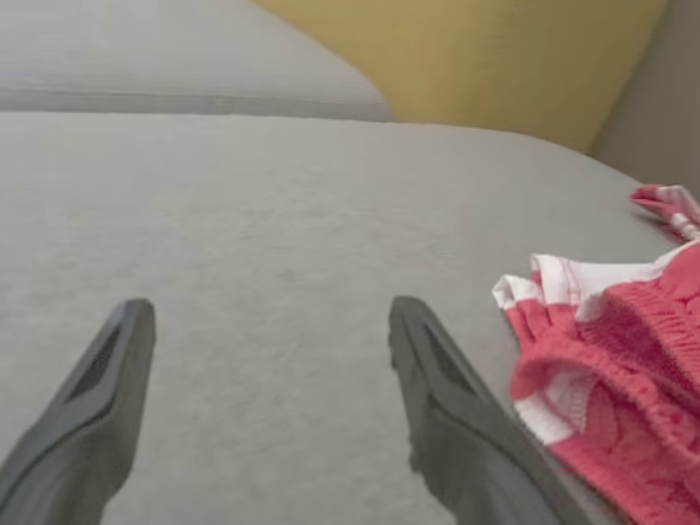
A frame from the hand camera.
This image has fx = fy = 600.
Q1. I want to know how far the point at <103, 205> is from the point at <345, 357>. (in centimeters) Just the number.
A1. 13.6

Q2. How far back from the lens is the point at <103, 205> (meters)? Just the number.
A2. 0.268

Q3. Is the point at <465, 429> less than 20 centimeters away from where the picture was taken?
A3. Yes.

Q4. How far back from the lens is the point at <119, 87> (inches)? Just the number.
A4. 20.8

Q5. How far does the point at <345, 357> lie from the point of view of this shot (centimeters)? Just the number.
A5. 22.0

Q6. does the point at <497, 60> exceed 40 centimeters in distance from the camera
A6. Yes.

